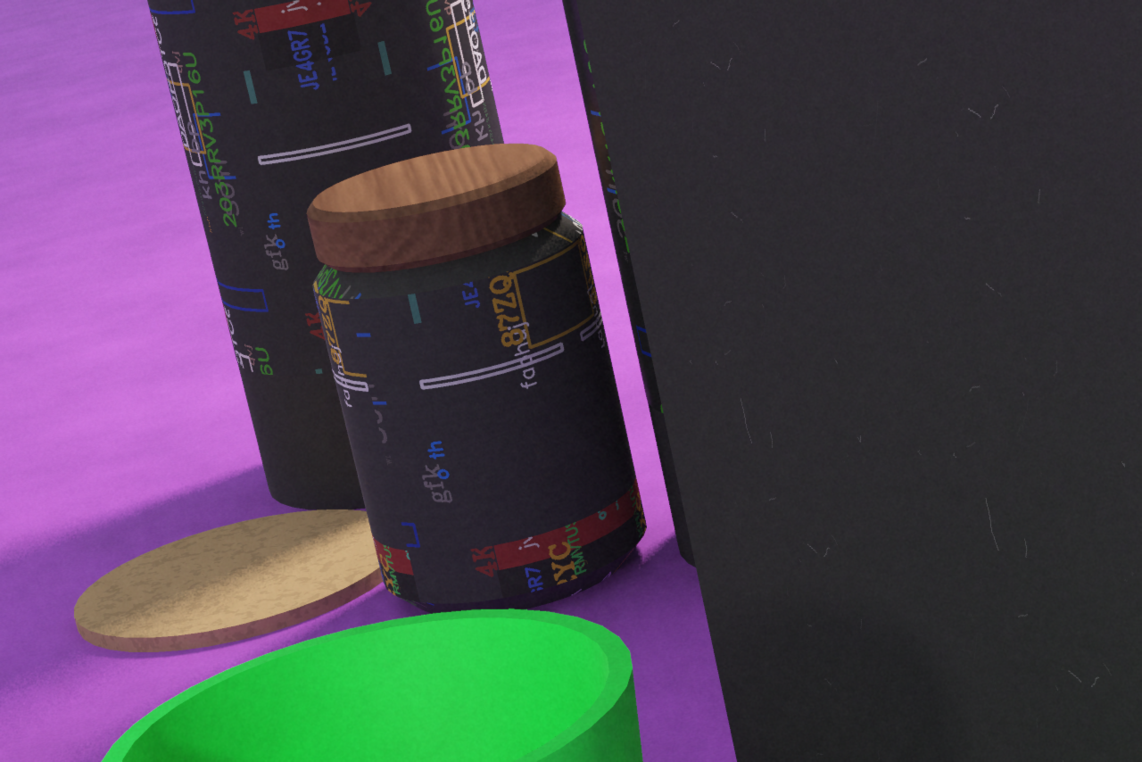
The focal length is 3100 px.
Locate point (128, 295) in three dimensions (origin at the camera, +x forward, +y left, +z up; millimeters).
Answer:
(1192, 170, 33)

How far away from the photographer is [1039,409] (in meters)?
0.419

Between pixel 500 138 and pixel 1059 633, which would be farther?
pixel 500 138

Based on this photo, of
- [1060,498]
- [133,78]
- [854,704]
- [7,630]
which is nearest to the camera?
[1060,498]

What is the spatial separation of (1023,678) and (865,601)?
0.161ft

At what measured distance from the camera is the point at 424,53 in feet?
2.735

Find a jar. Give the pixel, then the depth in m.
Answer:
(475, 379), 0.728 m

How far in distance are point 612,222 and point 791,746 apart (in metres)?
0.223

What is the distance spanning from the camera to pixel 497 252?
0.727 meters

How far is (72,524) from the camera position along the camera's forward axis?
904 mm

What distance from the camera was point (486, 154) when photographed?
761mm

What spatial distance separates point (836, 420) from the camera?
1.582 ft

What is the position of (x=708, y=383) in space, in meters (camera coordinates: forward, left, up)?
(0.527, -0.023, 0.000)

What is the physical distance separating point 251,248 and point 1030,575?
442mm

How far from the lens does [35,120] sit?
1678mm

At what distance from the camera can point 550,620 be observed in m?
0.415

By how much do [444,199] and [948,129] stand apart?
31.2cm

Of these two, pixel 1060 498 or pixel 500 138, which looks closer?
pixel 1060 498
